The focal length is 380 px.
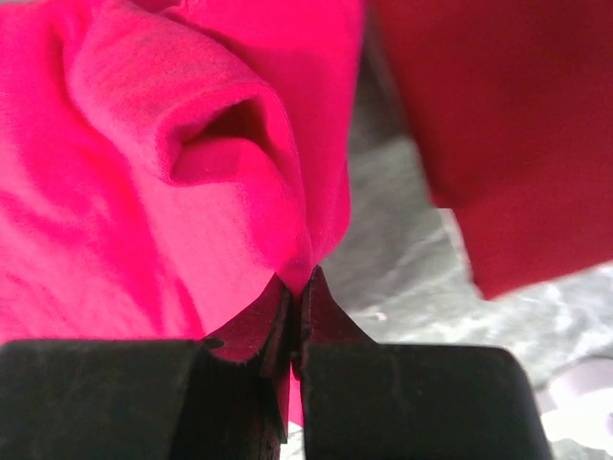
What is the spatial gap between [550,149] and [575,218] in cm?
3.8

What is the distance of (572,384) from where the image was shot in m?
0.257

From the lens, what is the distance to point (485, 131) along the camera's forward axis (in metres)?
0.139

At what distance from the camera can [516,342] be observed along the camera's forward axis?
0.253 metres

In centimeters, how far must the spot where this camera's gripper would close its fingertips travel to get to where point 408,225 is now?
8.7

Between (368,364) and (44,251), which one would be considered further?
(44,251)

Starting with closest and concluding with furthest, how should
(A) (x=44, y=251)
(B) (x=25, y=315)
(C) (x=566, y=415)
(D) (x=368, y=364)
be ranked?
(D) (x=368, y=364)
(A) (x=44, y=251)
(B) (x=25, y=315)
(C) (x=566, y=415)

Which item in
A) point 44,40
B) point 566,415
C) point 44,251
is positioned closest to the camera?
point 44,40

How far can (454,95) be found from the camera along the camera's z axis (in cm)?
13.3

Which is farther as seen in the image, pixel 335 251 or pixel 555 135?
pixel 335 251

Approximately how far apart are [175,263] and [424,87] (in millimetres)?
152

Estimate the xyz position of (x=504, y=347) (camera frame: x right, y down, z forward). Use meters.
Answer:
(0.129, 0.081, 0.254)

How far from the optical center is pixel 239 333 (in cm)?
8.2

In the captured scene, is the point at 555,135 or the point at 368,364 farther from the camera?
the point at 555,135

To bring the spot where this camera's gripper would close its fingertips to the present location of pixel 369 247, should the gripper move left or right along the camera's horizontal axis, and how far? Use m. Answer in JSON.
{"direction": "right", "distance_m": 0.037}

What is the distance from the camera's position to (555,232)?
0.162 metres

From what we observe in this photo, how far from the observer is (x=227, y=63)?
0.122 metres

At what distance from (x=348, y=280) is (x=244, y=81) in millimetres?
140

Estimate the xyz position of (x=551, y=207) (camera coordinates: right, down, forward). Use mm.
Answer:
(98, -9, 154)

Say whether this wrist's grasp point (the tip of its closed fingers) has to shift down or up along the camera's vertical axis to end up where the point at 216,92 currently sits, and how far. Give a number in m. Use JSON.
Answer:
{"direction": "up", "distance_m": 0.061}

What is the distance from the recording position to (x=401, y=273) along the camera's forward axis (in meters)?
0.226

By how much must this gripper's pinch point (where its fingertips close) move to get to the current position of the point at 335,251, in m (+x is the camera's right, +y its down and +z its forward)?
(0.018, -0.005, 0.067)

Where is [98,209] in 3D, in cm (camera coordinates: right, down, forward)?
(-11.5, -1.0, 19.8)

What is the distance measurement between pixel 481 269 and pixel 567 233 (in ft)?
0.128

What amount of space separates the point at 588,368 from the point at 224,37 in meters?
0.303

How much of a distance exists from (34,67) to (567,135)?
22.5 centimetres

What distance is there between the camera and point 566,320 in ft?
0.804
